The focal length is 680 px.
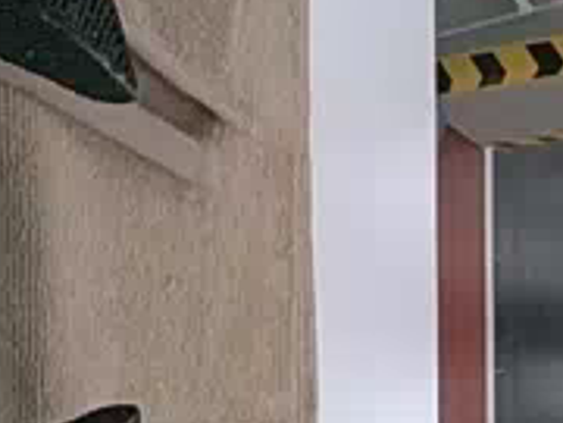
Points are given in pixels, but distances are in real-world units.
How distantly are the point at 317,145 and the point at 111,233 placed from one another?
0.16 m

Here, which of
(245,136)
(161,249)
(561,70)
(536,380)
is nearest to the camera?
(161,249)

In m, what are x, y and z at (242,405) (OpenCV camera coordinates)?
(-0.016, 0.083, 0.293)

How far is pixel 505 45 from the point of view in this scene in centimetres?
211.8

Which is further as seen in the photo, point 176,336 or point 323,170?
point 323,170

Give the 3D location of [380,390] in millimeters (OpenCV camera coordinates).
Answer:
(61, 110, 409)

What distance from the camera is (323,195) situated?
1.236 ft

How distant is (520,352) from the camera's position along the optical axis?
3.30 meters

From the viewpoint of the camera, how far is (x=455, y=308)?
2.65m

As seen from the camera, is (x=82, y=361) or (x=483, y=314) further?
(x=483, y=314)

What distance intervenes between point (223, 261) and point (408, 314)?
0.20 m

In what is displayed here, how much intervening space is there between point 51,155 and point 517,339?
337.9 centimetres

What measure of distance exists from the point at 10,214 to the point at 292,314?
0.15 m

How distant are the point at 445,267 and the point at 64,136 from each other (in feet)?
8.18

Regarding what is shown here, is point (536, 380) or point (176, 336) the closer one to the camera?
point (176, 336)

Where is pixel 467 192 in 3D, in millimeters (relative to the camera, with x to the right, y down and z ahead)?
(800, -82, 2843)

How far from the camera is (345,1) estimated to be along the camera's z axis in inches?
16.29

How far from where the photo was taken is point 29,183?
220 millimetres

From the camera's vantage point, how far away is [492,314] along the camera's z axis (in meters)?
3.02

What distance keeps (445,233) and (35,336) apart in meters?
2.53

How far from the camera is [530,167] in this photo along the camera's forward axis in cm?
367.6

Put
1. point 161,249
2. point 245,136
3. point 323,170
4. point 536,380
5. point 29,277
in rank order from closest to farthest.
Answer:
point 29,277 → point 161,249 → point 245,136 → point 323,170 → point 536,380

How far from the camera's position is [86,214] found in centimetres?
23.4
